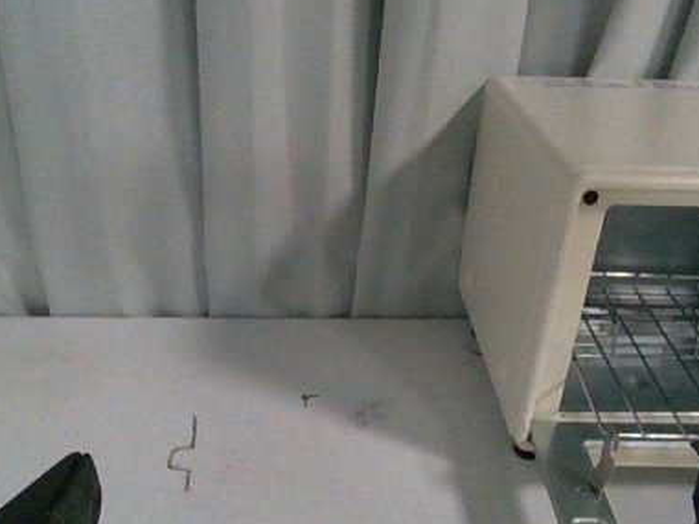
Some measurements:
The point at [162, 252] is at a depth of 57.3 cm.
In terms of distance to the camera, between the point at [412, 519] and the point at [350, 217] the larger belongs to the point at [350, 217].
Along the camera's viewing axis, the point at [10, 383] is 52.5 cm out.
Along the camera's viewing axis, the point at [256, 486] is 44.9 cm out.
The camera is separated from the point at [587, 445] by 42.0 cm.
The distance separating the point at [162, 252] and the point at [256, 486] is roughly 21.2 cm.
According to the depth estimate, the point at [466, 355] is 58.0 cm from the camera.
